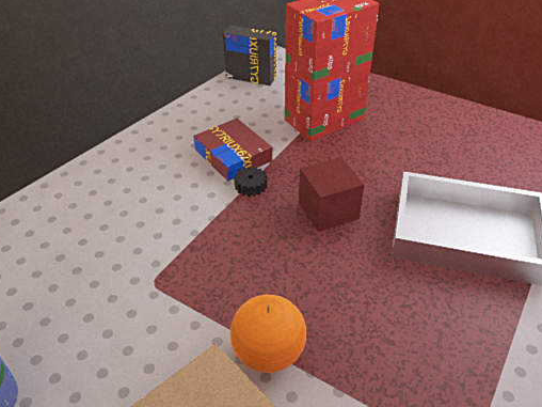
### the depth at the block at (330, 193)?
Approximately 603 mm

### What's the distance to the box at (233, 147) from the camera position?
Approximately 717 mm

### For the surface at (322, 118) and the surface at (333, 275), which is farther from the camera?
The surface at (322, 118)

